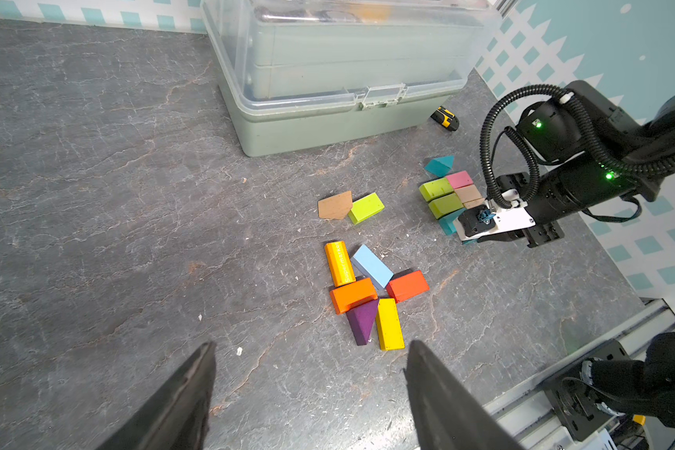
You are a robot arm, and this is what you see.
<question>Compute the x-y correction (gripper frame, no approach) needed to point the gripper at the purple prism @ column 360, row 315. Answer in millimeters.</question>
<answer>64 millimeters to the right; 171 millimeters down</answer>
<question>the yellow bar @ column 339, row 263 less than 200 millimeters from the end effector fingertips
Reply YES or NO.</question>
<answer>NO</answer>
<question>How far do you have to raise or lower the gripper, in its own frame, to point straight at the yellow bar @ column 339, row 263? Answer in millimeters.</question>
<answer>137 millimeters down</answer>
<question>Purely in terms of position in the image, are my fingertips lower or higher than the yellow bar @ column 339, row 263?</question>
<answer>Lower</answer>
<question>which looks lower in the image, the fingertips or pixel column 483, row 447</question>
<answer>Pixel column 483, row 447</answer>
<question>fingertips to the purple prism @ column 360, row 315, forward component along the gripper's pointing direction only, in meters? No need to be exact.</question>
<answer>Roughly 0.18 meters</answer>
